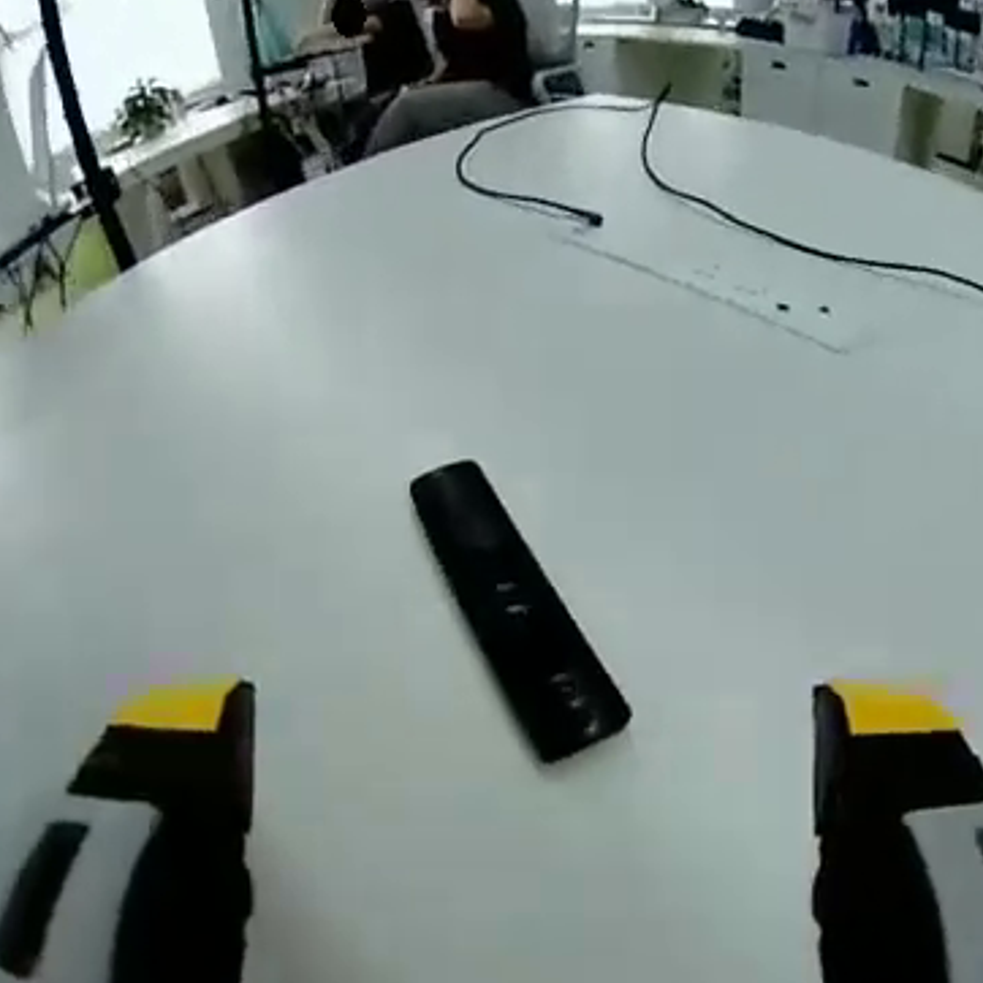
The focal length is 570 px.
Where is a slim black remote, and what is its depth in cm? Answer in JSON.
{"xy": [568, 704], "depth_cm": 18.9}
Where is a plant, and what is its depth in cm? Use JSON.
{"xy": [150, 107], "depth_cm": 217.1}
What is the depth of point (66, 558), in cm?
26.6
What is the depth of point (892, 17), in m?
3.139
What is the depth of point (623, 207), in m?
0.541
